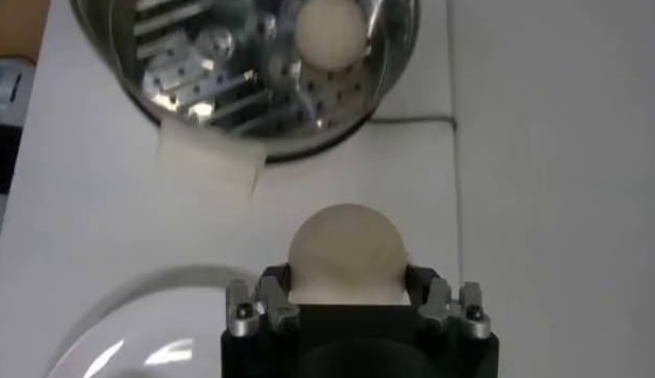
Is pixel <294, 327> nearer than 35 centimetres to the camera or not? Yes.
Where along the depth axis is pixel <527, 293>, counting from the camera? Around 45.7 centimetres.
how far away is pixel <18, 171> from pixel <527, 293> Around 67.6 centimetres.
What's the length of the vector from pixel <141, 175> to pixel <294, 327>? Around 40.5 centimetres.
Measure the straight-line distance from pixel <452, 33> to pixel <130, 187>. Around 55.5 centimetres.
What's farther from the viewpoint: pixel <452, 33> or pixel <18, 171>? Pixel <452, 33>.
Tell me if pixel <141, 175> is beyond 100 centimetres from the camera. No.
